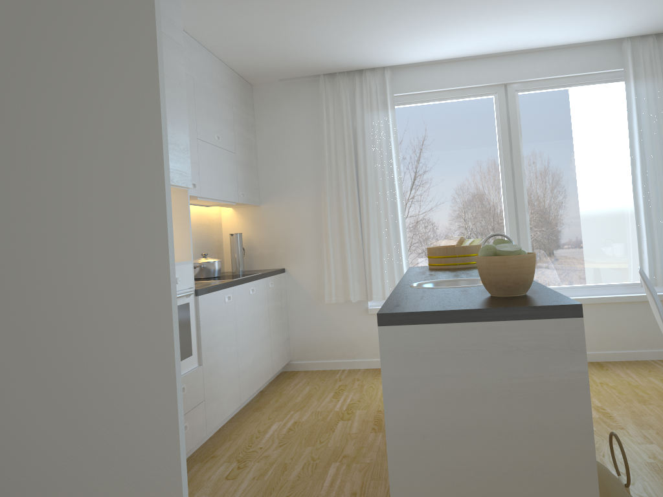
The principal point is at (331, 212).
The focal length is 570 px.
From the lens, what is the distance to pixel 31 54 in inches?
39.4

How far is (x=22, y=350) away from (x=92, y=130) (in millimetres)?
397

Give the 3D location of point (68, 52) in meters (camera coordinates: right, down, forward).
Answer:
(-0.45, -0.28, 0.99)

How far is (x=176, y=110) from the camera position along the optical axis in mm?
3277

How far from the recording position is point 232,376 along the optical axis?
382 centimetres

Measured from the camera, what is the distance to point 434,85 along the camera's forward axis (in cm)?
516

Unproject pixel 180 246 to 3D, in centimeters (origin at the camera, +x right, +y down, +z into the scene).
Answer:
(-89, 20, 339)

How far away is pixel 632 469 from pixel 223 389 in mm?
2308

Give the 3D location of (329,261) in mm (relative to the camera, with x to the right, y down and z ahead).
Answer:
(-21, 448, 5192)

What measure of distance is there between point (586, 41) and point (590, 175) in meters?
1.14

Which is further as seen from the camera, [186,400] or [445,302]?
[186,400]

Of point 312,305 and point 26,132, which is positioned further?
point 312,305

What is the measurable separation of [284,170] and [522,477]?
13.2 feet

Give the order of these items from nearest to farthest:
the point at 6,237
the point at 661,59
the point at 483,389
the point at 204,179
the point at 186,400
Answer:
the point at 6,237 < the point at 483,389 < the point at 186,400 < the point at 204,179 < the point at 661,59

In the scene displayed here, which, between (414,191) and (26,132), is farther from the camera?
(414,191)

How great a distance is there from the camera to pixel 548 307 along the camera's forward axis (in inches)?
66.3

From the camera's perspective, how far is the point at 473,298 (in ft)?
6.54

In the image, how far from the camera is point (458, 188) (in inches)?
204

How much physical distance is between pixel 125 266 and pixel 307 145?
4.45m

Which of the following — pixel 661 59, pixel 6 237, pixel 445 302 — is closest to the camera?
pixel 6 237

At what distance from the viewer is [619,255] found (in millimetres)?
4928

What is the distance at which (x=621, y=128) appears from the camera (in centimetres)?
496

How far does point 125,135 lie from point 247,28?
328 centimetres
